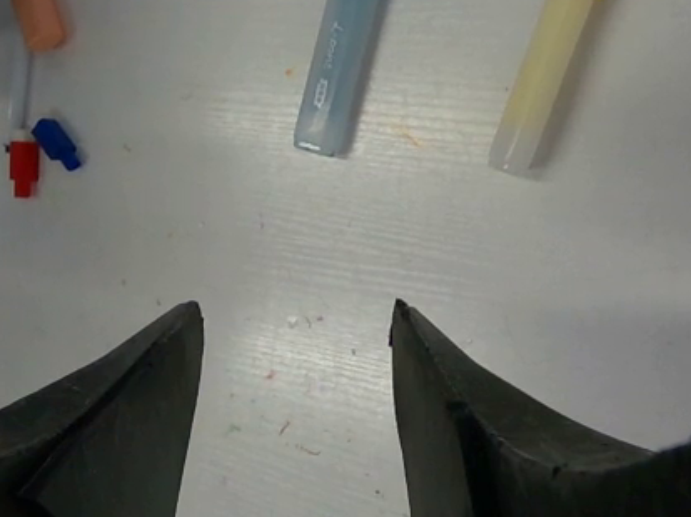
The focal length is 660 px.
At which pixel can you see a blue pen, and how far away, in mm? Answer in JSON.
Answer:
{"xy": [341, 24], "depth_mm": 287}

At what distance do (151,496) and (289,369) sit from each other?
225mm

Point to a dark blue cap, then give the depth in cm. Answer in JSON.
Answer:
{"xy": [57, 142], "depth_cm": 36.4}

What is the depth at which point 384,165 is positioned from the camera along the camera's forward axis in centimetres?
29.9

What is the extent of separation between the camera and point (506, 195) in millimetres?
279

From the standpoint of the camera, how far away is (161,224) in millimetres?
353

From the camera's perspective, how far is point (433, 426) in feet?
0.309

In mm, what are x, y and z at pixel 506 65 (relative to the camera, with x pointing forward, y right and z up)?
(273, 67, 80)

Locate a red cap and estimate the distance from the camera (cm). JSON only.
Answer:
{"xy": [22, 167], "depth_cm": 37.9}

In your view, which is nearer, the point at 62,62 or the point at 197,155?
the point at 197,155

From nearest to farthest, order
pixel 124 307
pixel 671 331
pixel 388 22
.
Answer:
pixel 671 331 → pixel 388 22 → pixel 124 307

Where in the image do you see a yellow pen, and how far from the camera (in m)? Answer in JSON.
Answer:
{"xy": [569, 17], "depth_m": 0.245}

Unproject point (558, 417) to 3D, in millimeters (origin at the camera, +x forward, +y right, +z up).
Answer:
(85, 27, -20)

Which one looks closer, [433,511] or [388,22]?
[433,511]

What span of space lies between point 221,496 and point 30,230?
0.197 meters

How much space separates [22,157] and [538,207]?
11.52 inches

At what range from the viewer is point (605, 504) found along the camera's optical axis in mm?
45

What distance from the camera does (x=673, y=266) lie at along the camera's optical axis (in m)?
0.256

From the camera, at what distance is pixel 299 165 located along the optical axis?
1.038 ft

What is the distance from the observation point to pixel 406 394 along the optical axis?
12.2 cm

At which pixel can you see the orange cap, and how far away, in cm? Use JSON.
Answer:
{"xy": [39, 14], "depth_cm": 35.5}

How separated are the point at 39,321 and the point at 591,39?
342mm
